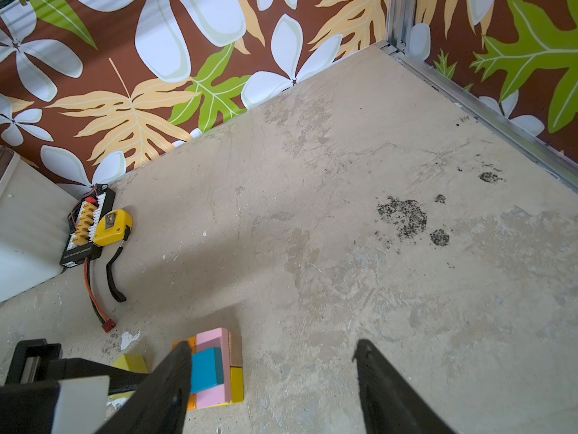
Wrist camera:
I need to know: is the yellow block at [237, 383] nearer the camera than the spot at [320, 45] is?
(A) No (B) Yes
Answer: B
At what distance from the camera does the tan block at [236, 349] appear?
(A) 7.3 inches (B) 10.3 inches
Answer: B
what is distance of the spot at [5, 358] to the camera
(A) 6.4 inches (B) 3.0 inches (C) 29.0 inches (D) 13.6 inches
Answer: D
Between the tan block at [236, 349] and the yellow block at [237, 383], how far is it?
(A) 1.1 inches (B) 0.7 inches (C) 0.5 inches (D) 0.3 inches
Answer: A
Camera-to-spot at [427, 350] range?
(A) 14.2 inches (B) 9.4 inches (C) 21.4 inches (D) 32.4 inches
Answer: B
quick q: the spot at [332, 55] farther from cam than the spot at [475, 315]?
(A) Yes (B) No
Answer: A
